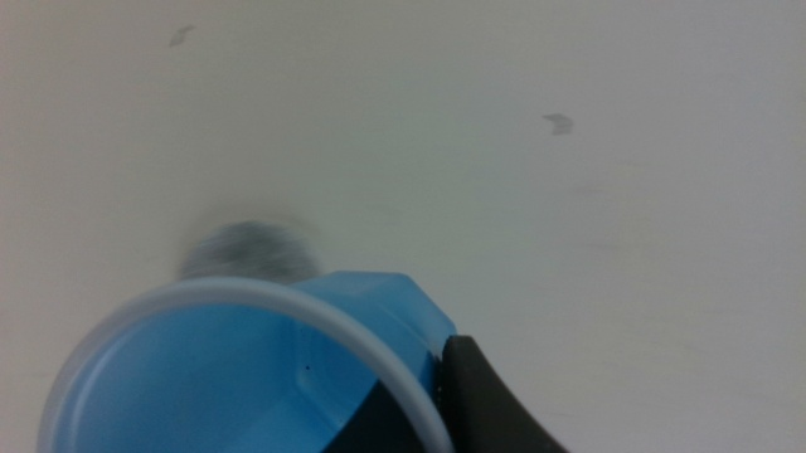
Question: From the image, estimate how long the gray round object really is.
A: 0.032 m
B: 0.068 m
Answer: B

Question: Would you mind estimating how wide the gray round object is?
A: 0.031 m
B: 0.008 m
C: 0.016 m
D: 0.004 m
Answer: A

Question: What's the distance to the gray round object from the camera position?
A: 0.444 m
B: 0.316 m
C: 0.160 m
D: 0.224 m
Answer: B

